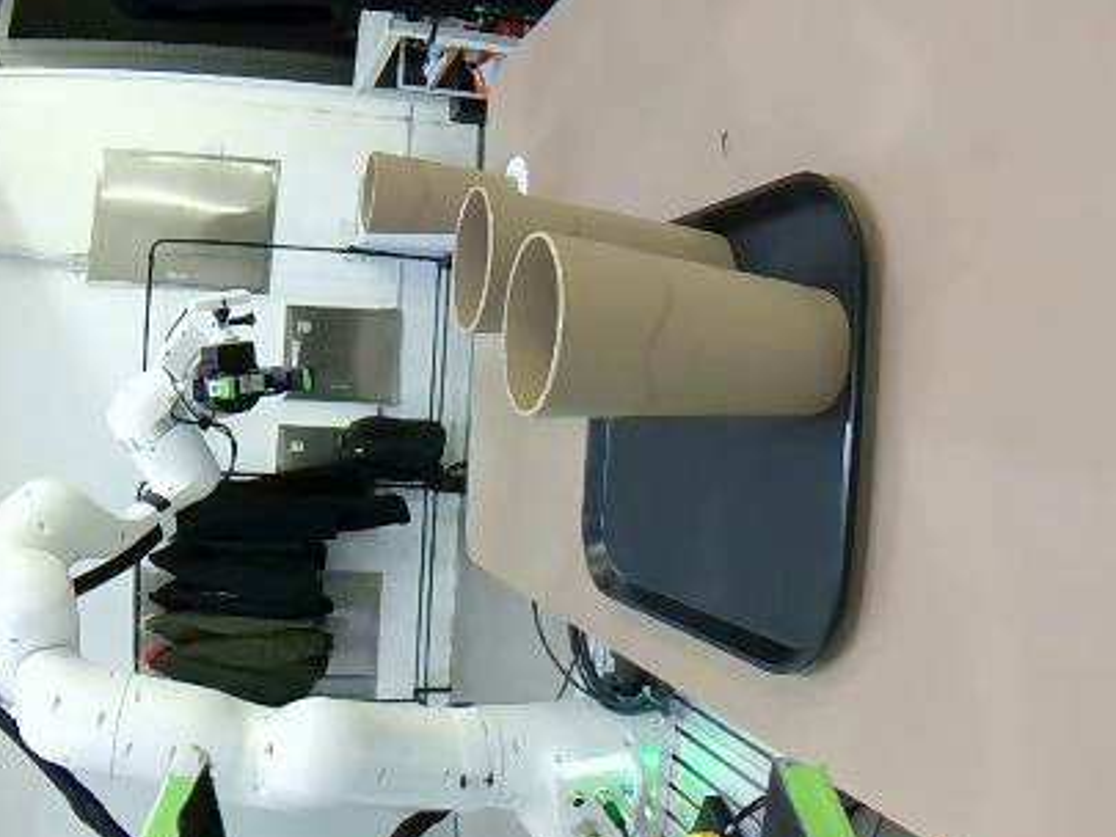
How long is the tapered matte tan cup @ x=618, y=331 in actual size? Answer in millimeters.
171

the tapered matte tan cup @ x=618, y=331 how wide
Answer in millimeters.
72

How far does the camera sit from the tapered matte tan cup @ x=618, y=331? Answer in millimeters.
421

